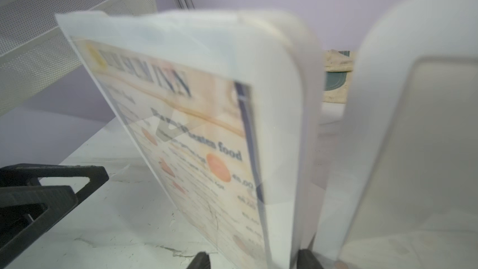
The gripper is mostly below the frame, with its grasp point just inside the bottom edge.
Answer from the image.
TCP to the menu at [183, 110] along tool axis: 0.4 inches
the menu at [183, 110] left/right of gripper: Left
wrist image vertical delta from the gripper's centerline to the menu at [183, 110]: 2.7 inches up
